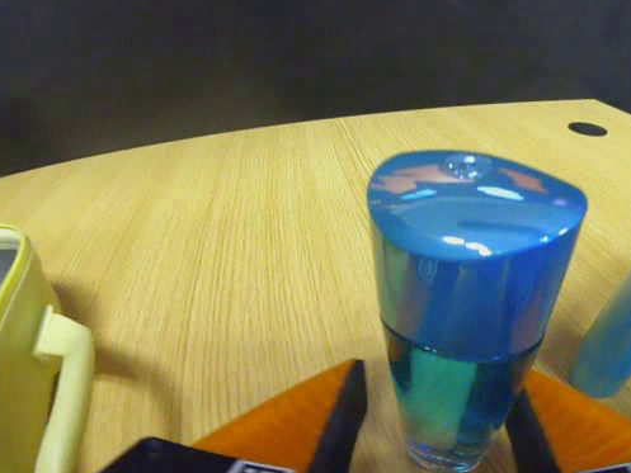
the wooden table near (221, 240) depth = 32.9 centimetres
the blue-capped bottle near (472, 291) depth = 7.0 centimetres
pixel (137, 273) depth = 30.4 centimetres
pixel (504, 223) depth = 6.8 centimetres
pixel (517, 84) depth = 52.6 centimetres
